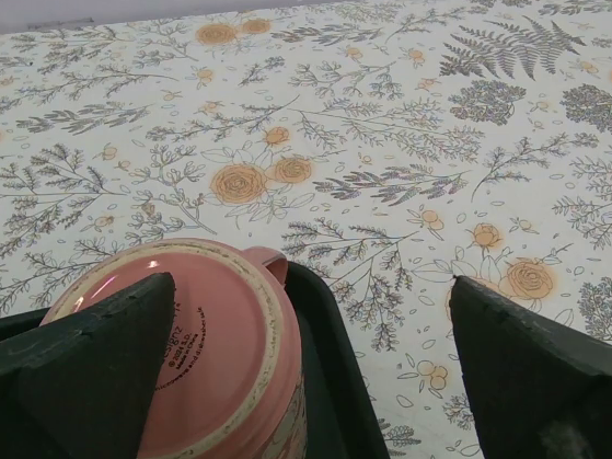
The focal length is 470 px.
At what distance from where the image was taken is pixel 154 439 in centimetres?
13.0

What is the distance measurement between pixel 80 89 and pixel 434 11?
353 mm

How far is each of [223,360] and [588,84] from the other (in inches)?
16.27

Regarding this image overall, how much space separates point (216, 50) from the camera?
1.460 ft

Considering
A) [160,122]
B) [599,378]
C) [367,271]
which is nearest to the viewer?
[599,378]

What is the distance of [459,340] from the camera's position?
13.8 centimetres

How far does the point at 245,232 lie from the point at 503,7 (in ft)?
1.257

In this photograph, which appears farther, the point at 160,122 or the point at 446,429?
the point at 160,122

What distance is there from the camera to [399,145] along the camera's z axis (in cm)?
36.2

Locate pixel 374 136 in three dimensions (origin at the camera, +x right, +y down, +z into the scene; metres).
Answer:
(0.054, -0.073, 0.369)

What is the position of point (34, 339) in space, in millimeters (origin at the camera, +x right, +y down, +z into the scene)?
(-54, 22, 94)

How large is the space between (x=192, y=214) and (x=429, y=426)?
199 millimetres

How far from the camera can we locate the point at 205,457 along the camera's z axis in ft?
0.423

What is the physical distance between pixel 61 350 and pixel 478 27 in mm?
488

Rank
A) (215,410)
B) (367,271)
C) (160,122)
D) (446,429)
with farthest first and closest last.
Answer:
(160,122) > (367,271) > (446,429) > (215,410)

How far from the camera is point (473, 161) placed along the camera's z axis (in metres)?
0.351

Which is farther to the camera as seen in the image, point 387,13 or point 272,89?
point 387,13

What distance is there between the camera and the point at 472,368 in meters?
0.126

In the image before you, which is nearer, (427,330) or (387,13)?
(427,330)

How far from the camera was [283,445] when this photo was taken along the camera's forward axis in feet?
0.500

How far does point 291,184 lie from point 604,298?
0.214 metres

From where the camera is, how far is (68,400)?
0.088m

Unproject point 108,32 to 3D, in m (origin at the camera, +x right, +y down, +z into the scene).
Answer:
(-0.196, -0.196, 0.467)
